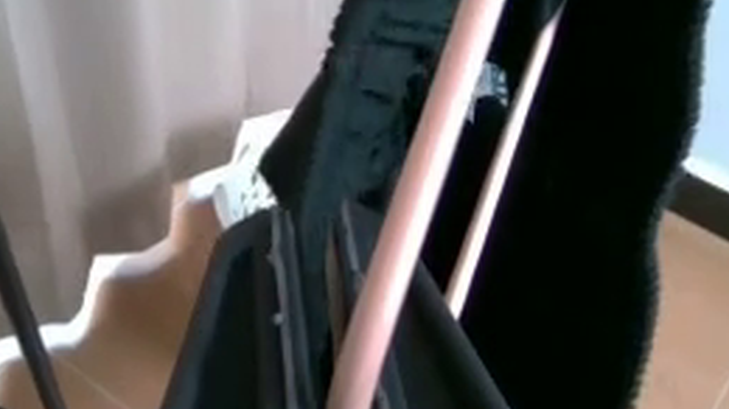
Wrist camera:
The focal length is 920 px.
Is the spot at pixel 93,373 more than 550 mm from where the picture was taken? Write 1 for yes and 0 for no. 1
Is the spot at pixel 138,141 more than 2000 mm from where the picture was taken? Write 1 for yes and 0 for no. 0
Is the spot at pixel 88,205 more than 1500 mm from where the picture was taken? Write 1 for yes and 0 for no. 0
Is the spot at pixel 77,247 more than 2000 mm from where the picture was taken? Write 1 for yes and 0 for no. 0
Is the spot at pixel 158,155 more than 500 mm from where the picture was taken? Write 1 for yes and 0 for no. 1
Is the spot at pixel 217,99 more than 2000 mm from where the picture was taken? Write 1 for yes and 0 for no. 0
